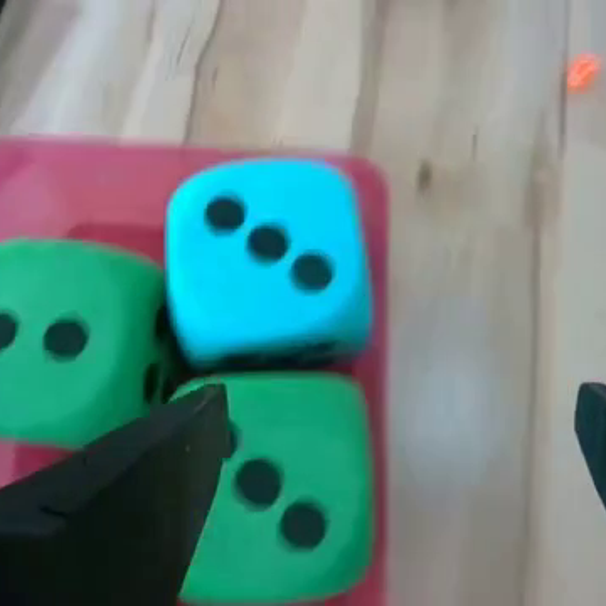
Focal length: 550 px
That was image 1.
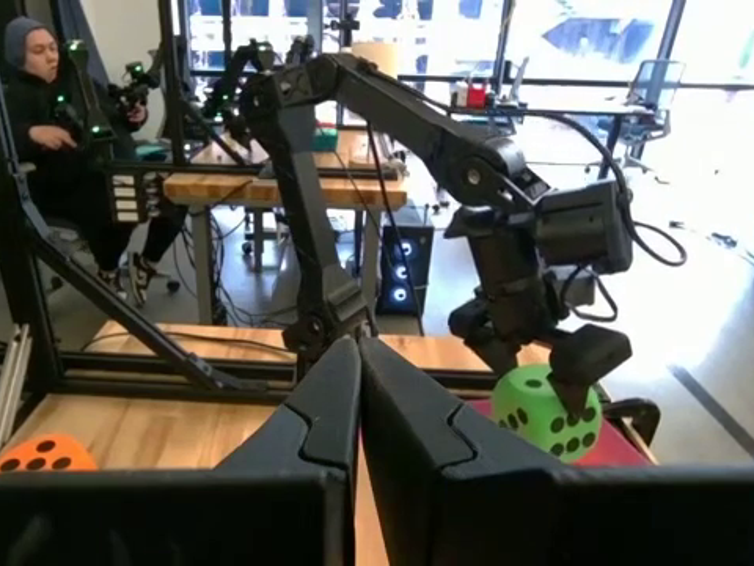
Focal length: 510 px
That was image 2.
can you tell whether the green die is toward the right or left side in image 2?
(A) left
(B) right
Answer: B
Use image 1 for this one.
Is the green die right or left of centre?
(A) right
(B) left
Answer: B
